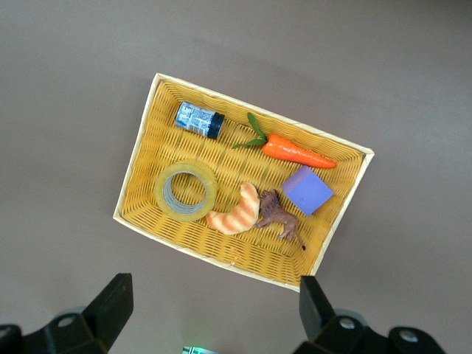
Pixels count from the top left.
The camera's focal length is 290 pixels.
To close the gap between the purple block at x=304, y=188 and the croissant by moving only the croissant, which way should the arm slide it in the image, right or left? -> right
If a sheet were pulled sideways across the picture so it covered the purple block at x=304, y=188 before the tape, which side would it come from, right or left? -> right
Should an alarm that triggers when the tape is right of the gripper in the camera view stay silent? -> yes
